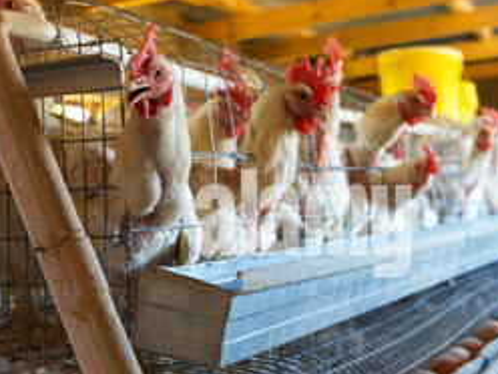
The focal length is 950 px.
range the yellow plastic bucket at (428, 67) to the white chicken with red comb at (155, 165) (m)	1.83
nearer the camera, the yellow plastic bucket at (428, 67) or point (139, 165)	point (139, 165)
camera-to-white chicken with red comb at (155, 165) distance (m)	1.32
point (247, 183) distance from viewpoint (m)	1.54
point (247, 183) / point (139, 165) distance (m)	0.26
